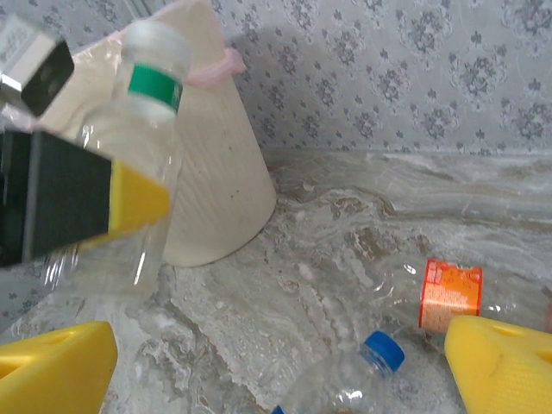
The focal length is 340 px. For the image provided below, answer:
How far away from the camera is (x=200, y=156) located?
401 mm

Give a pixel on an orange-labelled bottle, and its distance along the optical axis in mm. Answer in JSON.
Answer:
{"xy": [448, 297], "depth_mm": 259}

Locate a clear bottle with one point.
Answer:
[142,147]

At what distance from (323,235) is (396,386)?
0.208 meters

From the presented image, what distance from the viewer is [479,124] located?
0.455 meters

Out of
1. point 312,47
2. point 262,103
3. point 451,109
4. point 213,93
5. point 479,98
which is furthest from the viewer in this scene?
point 262,103

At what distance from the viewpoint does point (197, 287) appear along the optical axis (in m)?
0.458

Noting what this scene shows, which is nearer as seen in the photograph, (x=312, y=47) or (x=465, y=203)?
(x=465, y=203)

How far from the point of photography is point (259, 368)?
1.080ft

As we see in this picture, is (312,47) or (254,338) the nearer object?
(254,338)

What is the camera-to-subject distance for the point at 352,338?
0.318 metres

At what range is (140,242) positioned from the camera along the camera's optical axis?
17.5 centimetres

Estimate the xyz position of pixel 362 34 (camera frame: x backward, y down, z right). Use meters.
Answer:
(-0.471, -0.244, 0.120)

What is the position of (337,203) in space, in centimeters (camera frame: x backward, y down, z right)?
(-48.6, -0.5, 8.7)

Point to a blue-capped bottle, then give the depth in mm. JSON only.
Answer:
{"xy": [379, 349], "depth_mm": 254}

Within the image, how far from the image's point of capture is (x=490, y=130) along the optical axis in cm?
45.1

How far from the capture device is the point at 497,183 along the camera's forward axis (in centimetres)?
40.1

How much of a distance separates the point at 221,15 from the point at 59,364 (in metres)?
0.653

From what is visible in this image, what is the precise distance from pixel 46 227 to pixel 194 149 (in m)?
0.258

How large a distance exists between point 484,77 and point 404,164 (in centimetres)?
14.7
